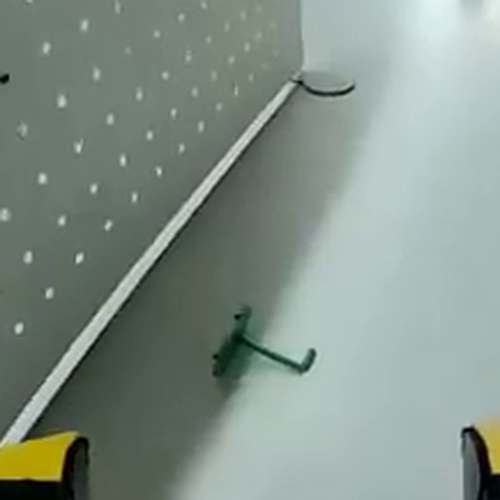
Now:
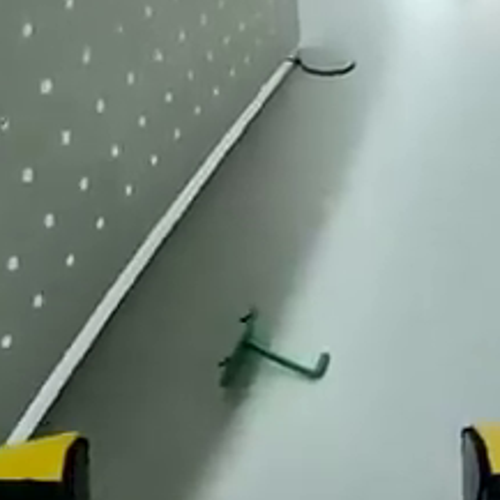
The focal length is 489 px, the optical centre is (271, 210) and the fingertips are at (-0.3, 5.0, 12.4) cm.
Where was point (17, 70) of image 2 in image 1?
[35, 85]
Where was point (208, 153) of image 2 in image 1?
[211, 167]
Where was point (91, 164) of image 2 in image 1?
[100, 172]
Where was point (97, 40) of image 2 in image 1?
[108, 59]
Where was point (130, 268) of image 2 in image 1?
[131, 274]
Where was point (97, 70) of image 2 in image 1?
[108, 86]
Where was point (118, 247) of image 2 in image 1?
[123, 251]
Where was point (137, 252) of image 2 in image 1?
[138, 260]
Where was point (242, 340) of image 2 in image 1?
[235, 335]
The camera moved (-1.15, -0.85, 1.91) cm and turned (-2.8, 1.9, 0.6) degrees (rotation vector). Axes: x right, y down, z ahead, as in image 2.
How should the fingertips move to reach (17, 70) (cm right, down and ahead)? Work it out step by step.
In image 1: (35, 85)
Lens distortion: too large to triangulate
Estimated depth ≈ 16.1 cm
Right of the camera ≈ -9.6 cm
Down from the camera ≈ -5.3 cm
From the fingertips = (right, down, depth) - fingertips = (-9.6, -5.3, 16.1) - (-0.3, 5.0, 12.4) = (-9.3, -10.3, 3.7) cm
Between the fingers? no
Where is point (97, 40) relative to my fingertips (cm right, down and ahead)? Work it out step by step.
In image 1: (108, 59)
Lens distortion: too large to triangulate
Estimated depth ≈ 19.9 cm
Right of the camera ≈ -7.7 cm
Down from the camera ≈ -7.6 cm
From the fingertips = (right, down, depth) - fingertips = (-7.7, -7.6, 19.9) - (-0.3, 5.0, 12.4) = (-7.4, -12.6, 7.5) cm
Between the fingers? no
